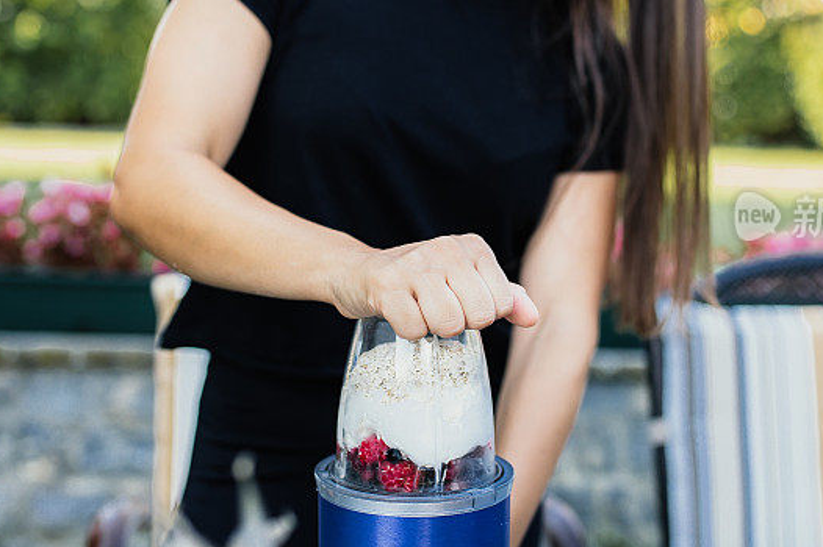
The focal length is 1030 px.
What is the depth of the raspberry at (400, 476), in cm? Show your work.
Edge pixels: (378, 477), (418, 477)
True span ≈ 2.7 cm
Span in pixels = 418 - 378 = 40 px
Depth = focal length · true span / span in pixels = 1030 · 2.7 / 40 = 69.5 cm
